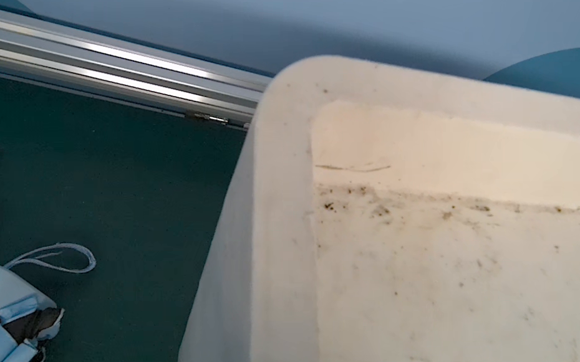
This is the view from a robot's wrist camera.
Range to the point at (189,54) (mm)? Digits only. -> 391
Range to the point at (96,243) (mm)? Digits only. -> 339
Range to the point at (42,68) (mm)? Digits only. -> 342
